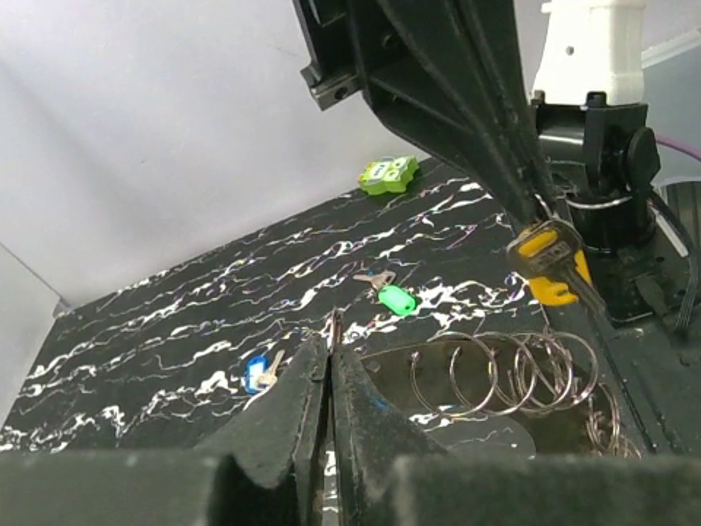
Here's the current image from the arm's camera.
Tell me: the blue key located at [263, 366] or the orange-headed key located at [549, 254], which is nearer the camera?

Looks like the orange-headed key.

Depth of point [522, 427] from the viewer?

It's about 42.9cm away.

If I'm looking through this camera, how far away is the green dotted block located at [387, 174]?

Its depth is about 72.4cm.

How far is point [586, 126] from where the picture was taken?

Point [586, 126] sits about 40.9cm away.

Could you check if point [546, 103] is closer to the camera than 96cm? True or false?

true

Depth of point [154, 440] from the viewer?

It's 59.3cm away.

